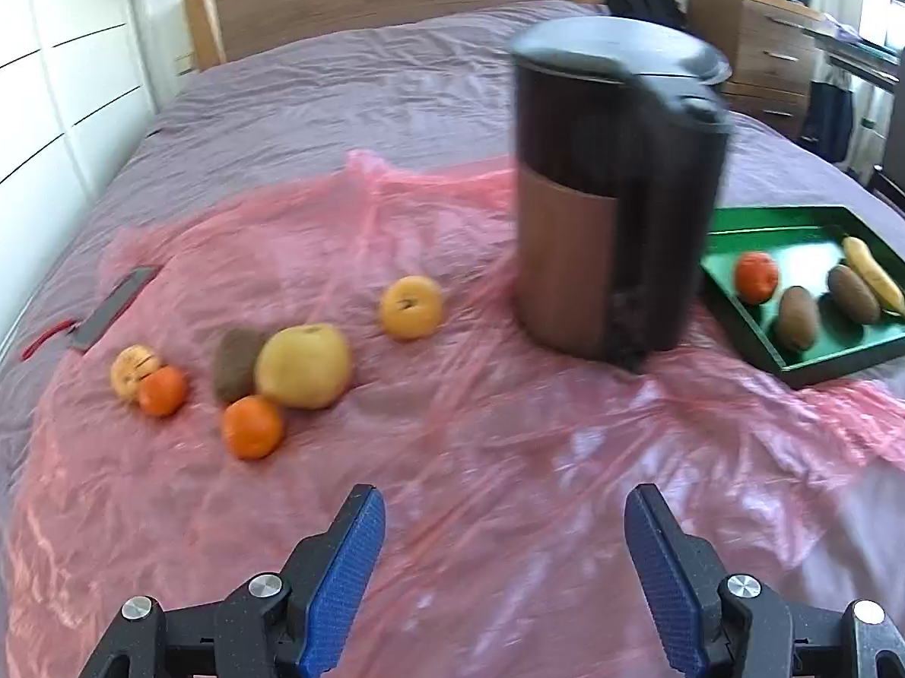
**The kiwi is not as close as the yellow fruit at <411, 306> to which side edge of the photo, left or right?**
Right

**Suppose the robot wants the pear to leave its view as fast as possible. Should it rotate the camera right or left?**
Right

**Which direction, left or right as seen in the image, should the kiwi be nudged to get it closer to the yellow fruit at <411, 306>?**
Right

